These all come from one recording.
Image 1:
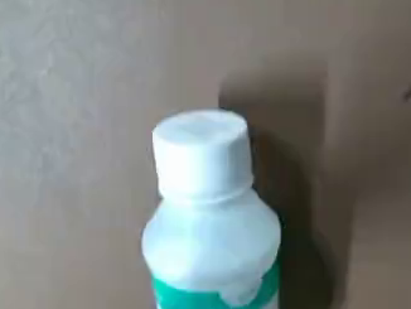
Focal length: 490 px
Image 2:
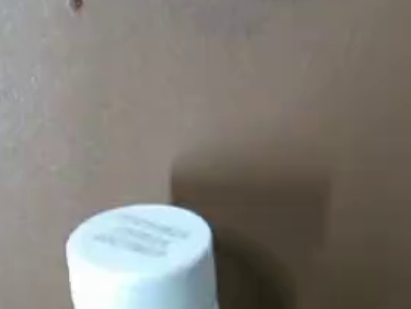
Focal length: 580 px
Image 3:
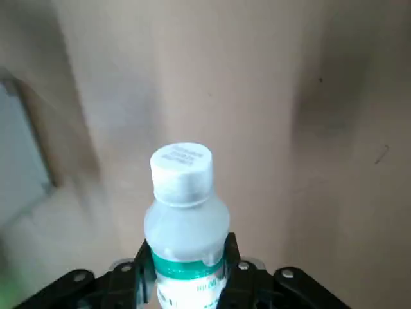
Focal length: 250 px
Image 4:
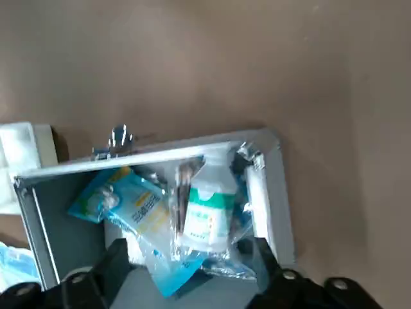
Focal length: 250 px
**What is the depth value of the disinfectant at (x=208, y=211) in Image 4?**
About 22.2 centimeters

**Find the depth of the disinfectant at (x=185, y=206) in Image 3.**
About 11.0 centimeters

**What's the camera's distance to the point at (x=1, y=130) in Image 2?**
About 13.5 centimeters

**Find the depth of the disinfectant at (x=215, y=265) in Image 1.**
About 14.7 centimeters

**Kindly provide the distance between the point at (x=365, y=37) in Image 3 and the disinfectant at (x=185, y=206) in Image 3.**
About 20.1 centimeters

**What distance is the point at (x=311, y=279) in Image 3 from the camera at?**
About 9.8 centimeters

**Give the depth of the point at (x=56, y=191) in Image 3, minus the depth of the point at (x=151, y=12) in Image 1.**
18.1 centimeters

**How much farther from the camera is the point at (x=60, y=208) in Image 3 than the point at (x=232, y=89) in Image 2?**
23.1 centimeters

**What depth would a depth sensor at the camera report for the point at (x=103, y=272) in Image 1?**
About 21.6 centimeters

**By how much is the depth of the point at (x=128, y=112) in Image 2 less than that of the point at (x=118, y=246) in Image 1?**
7.9 centimeters

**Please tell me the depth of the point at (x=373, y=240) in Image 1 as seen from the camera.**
About 17.1 centimeters

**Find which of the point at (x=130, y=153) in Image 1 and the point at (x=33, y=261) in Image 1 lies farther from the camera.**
The point at (x=33, y=261) in Image 1

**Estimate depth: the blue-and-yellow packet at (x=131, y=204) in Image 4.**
About 29.0 centimeters

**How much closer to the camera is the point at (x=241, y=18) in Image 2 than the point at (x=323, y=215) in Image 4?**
14.4 centimeters

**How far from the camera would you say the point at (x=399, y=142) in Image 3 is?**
About 22.7 centimeters

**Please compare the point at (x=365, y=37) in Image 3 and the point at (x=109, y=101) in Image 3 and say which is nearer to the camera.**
The point at (x=365, y=37) in Image 3

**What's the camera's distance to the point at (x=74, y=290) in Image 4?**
About 9.3 centimeters

